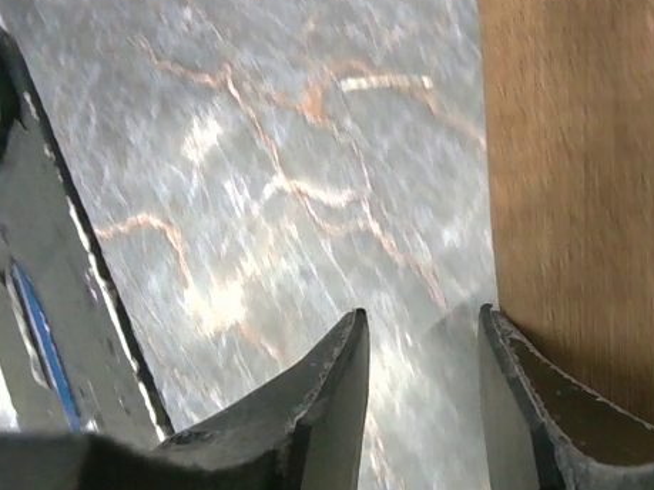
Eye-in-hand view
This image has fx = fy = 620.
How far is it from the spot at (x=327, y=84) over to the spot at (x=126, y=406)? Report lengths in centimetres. about 17.0 cm
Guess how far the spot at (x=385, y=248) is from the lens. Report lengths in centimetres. about 17.3 cm
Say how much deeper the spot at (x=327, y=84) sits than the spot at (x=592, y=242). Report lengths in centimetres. about 6.3 cm
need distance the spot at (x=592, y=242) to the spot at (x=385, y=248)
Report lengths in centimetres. about 6.3 cm
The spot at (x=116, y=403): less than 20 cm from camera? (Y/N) N
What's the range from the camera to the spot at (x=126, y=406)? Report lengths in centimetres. about 27.9 cm
